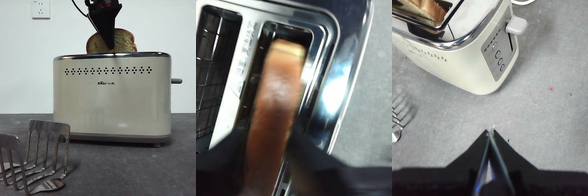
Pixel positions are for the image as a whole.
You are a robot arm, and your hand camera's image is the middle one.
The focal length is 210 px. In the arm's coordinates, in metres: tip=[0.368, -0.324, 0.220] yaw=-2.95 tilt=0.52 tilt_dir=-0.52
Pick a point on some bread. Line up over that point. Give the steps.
Bread: pixel (272, 113)
Going straight down, the gripper lands at: (276, 121)
Error right in the image ≈ 0.018 m
Error up in the image ≈ 0.015 m
Image right, in the arm's axes = (cos(yaw), sin(yaw)) = (cos(-2.95), sin(-2.95)) = (-0.982, -0.190)
Image up, in the arm's axes = (-sin(yaw), cos(yaw)) = (0.190, -0.982)
Move = error right × image right + error up × image up = 0.018 × (-0.982, -0.190) + 0.015 × (0.190, -0.982) = (-0.015, -0.018) m
New position = tip + move = (0.368, -0.324) + (-0.015, -0.018) = (0.353, -0.342) m
Length of the move = √((-0.015)² + (-0.018)²) = 0.023 m
Lined up to begin with (within 0.02 m)? 0.023 ≥ 0.02, so no
